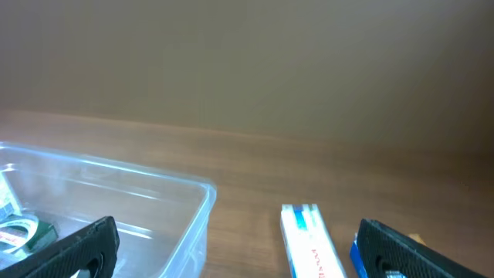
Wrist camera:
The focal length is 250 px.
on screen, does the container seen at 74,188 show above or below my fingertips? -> above
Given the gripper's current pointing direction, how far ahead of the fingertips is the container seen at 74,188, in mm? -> approximately 204 mm
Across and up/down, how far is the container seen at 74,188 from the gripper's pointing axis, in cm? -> 23.2 cm left and 13.0 cm down
